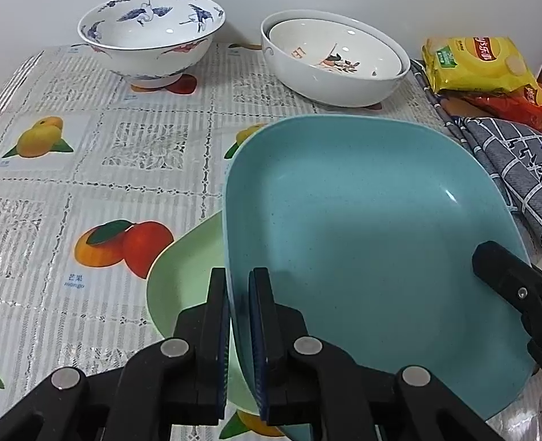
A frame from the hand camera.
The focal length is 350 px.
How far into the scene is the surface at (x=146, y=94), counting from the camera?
0.380 metres.
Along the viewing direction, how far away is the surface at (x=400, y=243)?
0.158 metres.
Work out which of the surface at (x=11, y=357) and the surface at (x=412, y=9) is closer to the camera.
The surface at (x=11, y=357).
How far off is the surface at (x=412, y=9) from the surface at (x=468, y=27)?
0.122 metres.
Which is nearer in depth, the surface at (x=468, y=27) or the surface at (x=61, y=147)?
The surface at (x=61, y=147).
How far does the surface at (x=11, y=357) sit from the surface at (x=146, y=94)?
0.320 metres.
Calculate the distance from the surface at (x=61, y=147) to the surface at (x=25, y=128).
0.069 metres.
